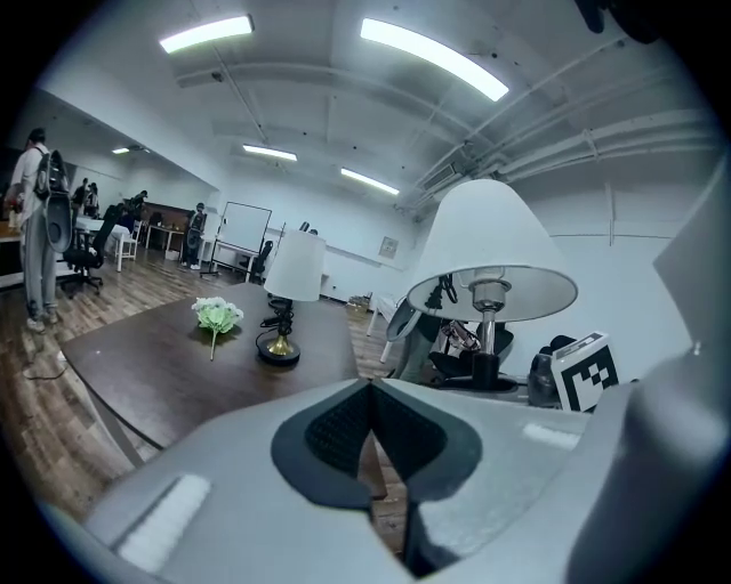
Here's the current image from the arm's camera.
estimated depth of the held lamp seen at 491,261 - 0.12 metres
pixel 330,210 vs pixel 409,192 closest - pixel 409,192
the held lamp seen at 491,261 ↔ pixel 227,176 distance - 5.50 metres
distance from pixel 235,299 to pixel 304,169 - 3.96 metres
